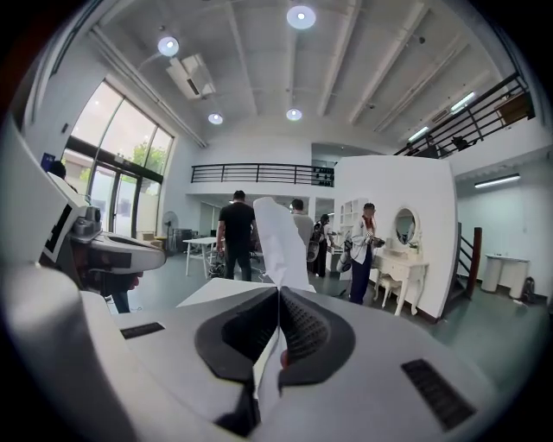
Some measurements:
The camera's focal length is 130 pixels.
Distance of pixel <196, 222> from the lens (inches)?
Approximately 264.9 inches
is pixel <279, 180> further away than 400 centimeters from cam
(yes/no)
Yes
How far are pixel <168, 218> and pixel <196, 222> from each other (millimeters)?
Approximately 2527 millimeters
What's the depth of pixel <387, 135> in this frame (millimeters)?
Approximately 5787 millimeters
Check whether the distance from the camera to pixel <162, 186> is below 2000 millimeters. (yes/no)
No
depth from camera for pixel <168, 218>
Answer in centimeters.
Approximately 423.2 centimeters
